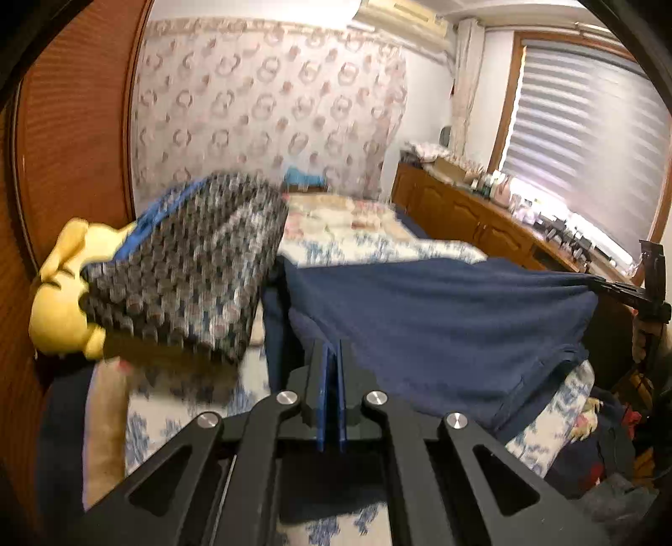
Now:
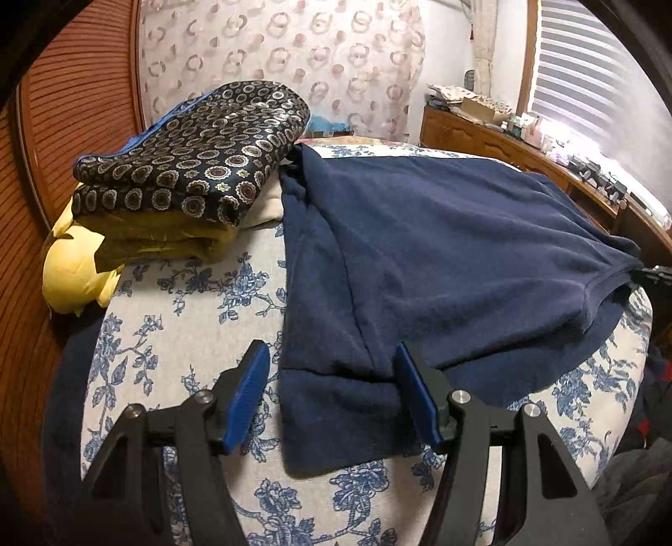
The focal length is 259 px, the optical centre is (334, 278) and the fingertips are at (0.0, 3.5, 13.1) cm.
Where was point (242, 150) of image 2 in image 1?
[234, 299]
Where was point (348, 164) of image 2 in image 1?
[321, 275]
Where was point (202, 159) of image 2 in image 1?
[203, 309]
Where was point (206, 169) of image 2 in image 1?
[209, 325]
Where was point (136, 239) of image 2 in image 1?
[148, 353]
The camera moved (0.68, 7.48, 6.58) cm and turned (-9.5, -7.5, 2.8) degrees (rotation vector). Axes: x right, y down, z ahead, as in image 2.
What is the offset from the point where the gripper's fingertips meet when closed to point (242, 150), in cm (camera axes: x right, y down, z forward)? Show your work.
In image 1: (234, 299)
Lens distortion: too large to triangulate
Depth ≈ 16.1 cm
Right of the camera ≈ -6.6 cm
Down from the camera ≈ -9.2 cm
From the fingertips = (right, down, depth) − fingertips = (-6.6, -9.2, 16.1) − (0.0, 3.5, 13.1) = (-6.6, -12.7, 3.0) cm
Would closing now pinch that exact spot? no
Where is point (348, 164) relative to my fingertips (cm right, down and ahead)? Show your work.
In image 1: (321, 275)
Lens distortion: too large to triangulate
Depth ≈ 27.2 cm
Right of the camera ≈ 1.6 cm
Down from the camera ≈ -13.0 cm
From the fingertips = (right, down, depth) − fingertips = (1.6, -13.0, 27.2) − (0.0, 3.5, 13.1) = (1.6, -16.5, 14.1) cm
Would closing now pinch that exact spot? no
